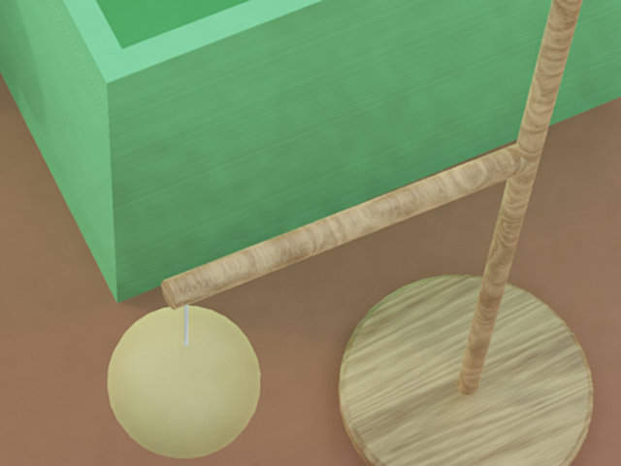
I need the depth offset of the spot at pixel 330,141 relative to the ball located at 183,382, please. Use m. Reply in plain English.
From the viewpoint, the spot at pixel 330,141 is farther than the ball located at 183,382 by approximately 0.22 m.

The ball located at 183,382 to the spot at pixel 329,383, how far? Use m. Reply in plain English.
The 3D distance between the ball located at 183,382 and the spot at pixel 329,383 comes to 0.25 m.

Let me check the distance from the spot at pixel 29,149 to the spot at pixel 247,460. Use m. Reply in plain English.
The distance of the spot at pixel 29,149 from the spot at pixel 247,460 is about 0.22 m.

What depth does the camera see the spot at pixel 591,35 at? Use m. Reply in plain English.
The distance between the lens and the spot at pixel 591,35 is 1.24 m.

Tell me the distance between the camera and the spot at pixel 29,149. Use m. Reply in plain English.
In camera coordinates, the spot at pixel 29,149 has a depth of 1.29 m.

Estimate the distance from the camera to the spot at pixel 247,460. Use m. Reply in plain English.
The camera is separated from the spot at pixel 247,460 by 1.21 m.

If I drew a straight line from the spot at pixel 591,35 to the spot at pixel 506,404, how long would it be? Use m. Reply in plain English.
The spot at pixel 506,404 lies at a distance from the spot at pixel 591,35 of about 0.20 m.

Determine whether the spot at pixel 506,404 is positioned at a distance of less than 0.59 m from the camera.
nope

